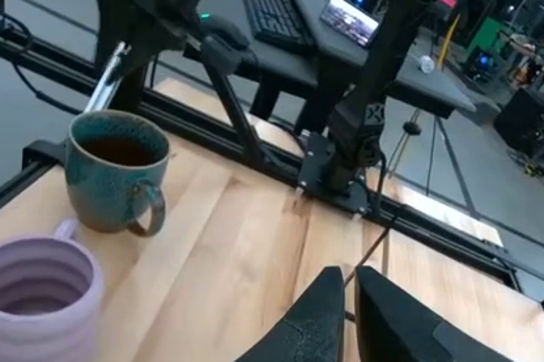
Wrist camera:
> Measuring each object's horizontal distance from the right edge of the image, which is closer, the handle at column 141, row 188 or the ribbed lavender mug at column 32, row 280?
The handle
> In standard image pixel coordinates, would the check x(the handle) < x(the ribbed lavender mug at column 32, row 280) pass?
No
